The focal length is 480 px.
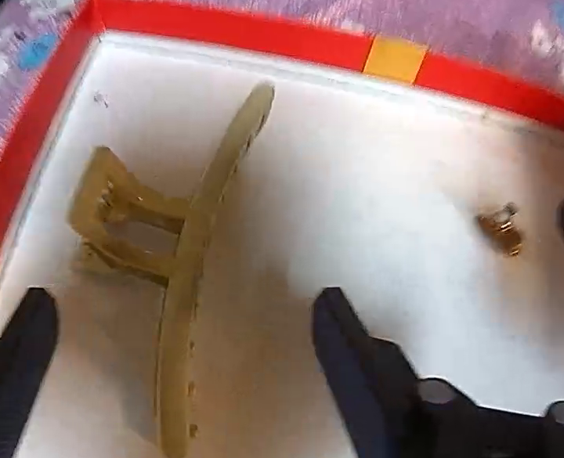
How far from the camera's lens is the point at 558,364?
6.91 inches

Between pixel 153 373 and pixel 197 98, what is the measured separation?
11.2cm

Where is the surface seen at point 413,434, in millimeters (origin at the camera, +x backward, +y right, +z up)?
(-76, 24, -36)

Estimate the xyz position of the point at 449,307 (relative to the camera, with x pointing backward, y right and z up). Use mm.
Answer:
(-177, 65, -31)

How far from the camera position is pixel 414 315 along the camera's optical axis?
0.173m

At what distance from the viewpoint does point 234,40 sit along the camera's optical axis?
0.198 metres

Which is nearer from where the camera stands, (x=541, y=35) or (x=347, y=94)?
(x=347, y=94)

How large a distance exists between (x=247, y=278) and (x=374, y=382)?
87mm

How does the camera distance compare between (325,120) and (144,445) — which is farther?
(325,120)

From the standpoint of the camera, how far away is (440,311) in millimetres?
175

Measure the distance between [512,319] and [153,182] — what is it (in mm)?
154

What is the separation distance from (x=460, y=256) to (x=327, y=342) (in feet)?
0.333

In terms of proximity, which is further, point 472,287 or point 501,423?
point 472,287

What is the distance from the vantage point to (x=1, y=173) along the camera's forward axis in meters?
0.142

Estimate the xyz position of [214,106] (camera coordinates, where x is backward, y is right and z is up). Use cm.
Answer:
(-19.3, -2.7, 5.1)

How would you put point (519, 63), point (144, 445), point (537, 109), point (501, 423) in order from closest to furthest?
point (501, 423) → point (144, 445) → point (537, 109) → point (519, 63)

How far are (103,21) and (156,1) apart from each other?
0.028 m

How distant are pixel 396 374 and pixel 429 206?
118 mm

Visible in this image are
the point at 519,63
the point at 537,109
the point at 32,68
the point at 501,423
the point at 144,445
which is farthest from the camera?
the point at 519,63

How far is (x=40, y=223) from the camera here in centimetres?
15.9

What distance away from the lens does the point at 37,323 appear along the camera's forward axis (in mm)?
94

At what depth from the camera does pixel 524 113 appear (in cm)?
21.6

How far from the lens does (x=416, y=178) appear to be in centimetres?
19.7
